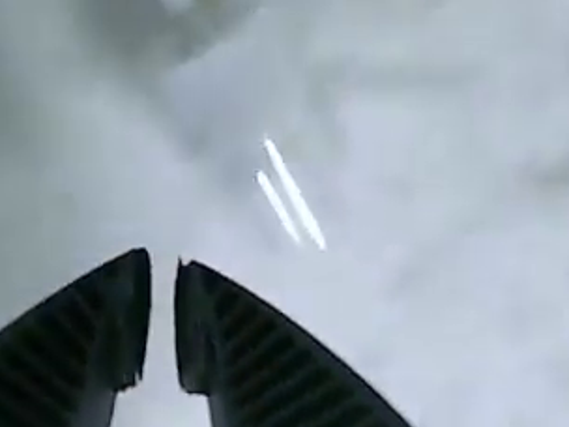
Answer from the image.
The spot at pixel (272, 323) is at a depth of 0.122 m.
The distance from the spot at pixel (384, 83) to the spot at pixel (483, 420) is 0.078 m.
From the lens, the spot at pixel (118, 173) is about 0.155 m away.
The spot at pixel (384, 83) lies at roughly 0.153 m from the camera.
Looking at the spot at pixel (554, 382) and the spot at pixel (49, 158), what sits nearer the lens is the spot at pixel (49, 158).
